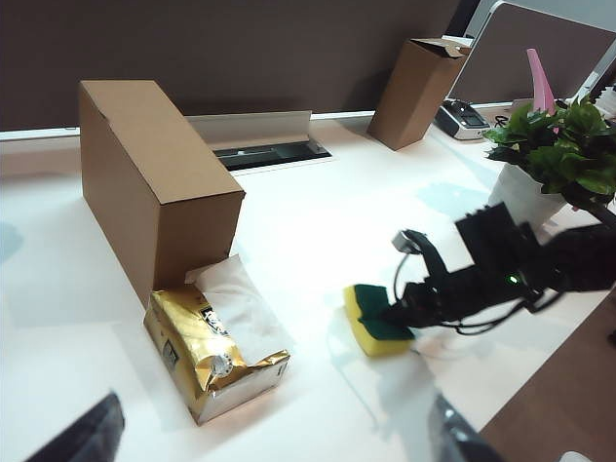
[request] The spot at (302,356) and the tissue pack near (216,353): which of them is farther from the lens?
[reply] the spot at (302,356)
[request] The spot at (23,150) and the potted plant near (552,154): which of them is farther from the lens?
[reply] the potted plant near (552,154)
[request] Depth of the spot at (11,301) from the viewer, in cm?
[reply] 48.0 centimeters
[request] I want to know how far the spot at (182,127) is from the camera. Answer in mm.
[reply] 519 millimeters
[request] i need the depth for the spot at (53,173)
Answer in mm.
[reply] 648 millimeters
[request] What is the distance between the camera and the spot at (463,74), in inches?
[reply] 52.5 inches
